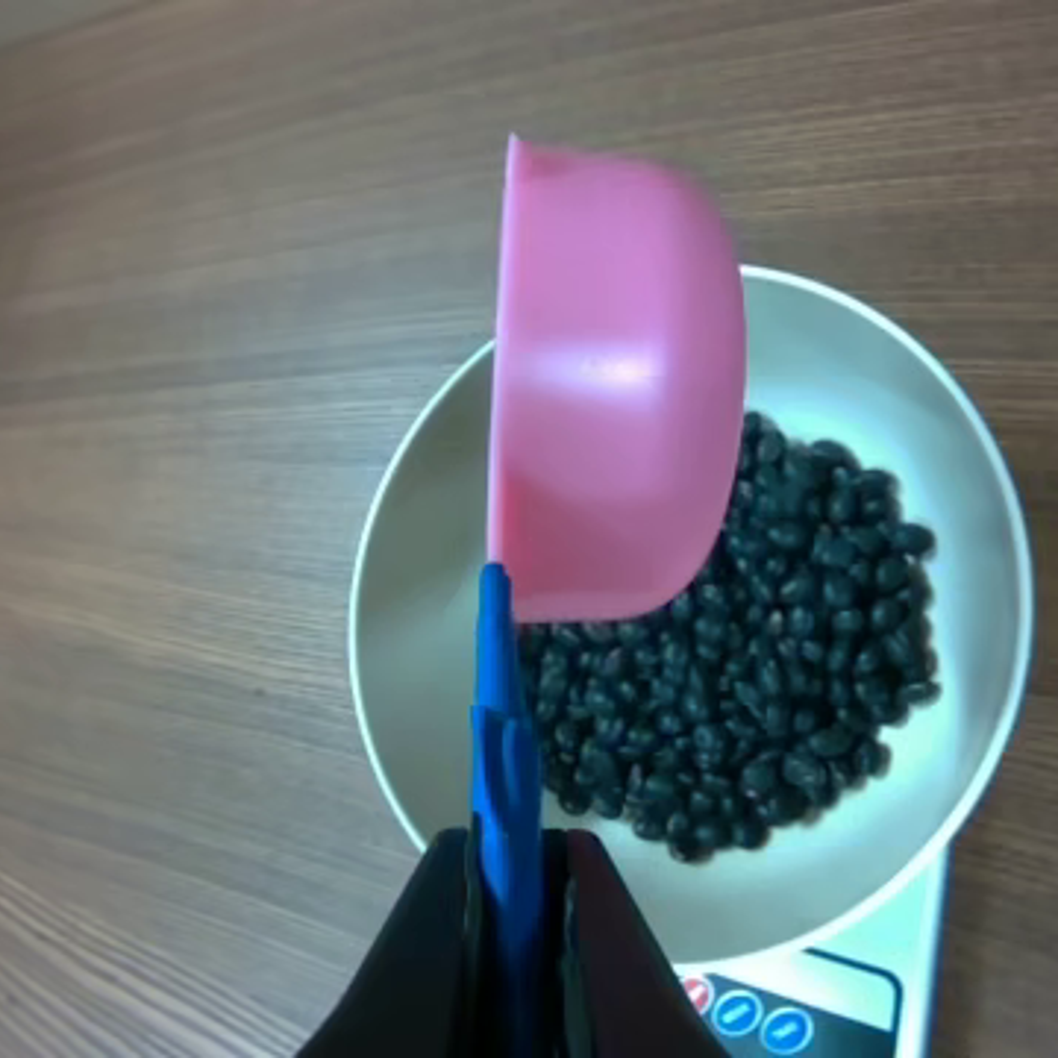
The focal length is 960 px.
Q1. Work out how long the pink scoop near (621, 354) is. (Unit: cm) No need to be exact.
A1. approx. 6cm

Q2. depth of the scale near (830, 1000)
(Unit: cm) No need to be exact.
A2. approx. 26cm

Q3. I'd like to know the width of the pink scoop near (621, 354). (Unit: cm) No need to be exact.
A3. approx. 3cm

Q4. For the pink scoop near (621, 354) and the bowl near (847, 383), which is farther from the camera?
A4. the bowl

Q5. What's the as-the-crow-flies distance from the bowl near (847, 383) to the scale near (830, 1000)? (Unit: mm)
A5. approx. 166mm

